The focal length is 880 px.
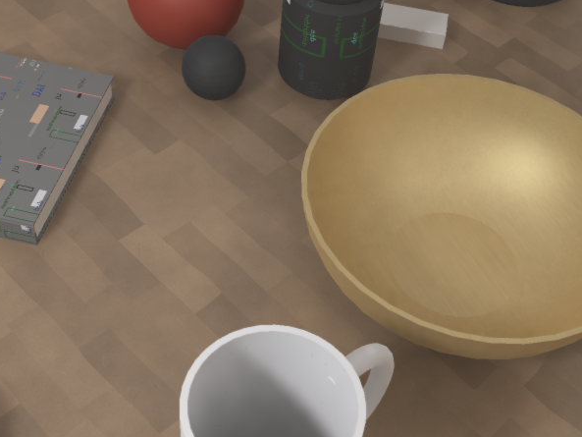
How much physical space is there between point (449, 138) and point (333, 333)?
149 millimetres

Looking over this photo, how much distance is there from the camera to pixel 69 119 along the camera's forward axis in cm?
55.2

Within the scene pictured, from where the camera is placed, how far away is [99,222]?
1.718 ft

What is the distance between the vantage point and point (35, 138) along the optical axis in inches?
21.24

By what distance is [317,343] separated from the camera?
0.35 meters

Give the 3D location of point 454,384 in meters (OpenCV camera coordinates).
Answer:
(0.088, 0.089, 0.470)

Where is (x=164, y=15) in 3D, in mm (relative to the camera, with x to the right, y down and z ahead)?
(-83, -134, 582)

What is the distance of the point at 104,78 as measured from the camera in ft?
1.90

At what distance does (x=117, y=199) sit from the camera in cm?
53.6

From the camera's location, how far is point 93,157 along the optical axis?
1.827ft

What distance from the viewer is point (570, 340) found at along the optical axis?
423 mm

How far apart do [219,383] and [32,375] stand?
13.2cm

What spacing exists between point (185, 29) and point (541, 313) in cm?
29.3

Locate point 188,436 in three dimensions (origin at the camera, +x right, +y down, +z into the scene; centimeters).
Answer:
(-3.8, 8.0, 32.6)

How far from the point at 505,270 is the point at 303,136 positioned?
16.0 cm

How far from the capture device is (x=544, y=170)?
1.755 ft

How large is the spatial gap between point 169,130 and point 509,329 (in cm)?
25.0

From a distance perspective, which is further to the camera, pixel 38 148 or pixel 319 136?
pixel 38 148

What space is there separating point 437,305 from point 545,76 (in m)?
0.23
